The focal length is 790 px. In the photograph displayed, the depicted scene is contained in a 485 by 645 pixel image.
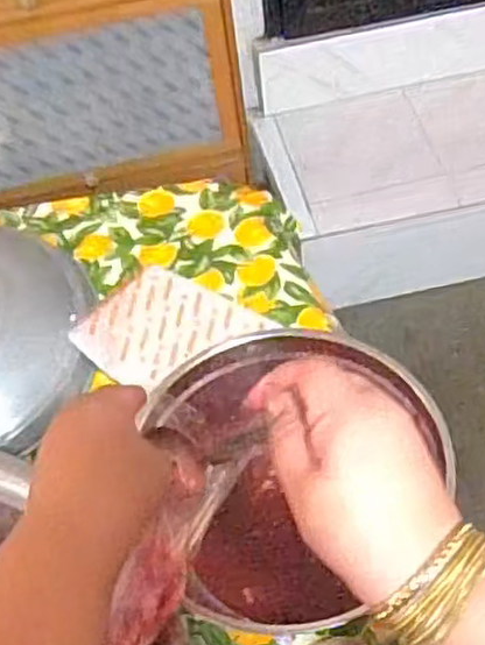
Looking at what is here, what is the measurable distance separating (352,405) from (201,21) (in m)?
1.047

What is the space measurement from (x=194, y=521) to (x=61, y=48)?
0.954 m

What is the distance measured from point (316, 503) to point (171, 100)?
1109mm

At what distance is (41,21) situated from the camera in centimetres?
124.8

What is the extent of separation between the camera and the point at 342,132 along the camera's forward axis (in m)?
1.742

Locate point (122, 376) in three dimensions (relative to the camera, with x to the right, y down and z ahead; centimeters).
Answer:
(-12.8, 6.2, 88.0)

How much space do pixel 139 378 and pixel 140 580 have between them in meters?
0.364

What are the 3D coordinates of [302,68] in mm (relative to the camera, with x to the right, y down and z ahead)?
(129, -512, 1702)

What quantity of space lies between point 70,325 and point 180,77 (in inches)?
23.97

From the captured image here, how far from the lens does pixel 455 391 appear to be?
1.664m

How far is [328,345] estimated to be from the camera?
2.370 ft

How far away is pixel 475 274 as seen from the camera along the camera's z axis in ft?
5.665

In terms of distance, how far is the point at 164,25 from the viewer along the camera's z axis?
50.73 inches

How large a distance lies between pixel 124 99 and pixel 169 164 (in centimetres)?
13.2

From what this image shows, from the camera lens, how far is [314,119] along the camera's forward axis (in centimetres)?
173.6

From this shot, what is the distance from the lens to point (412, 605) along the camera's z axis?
0.332 meters

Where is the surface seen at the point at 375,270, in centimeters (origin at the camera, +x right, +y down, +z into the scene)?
(28.7, -10.5, 169.6)

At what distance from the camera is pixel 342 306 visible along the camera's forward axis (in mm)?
1706
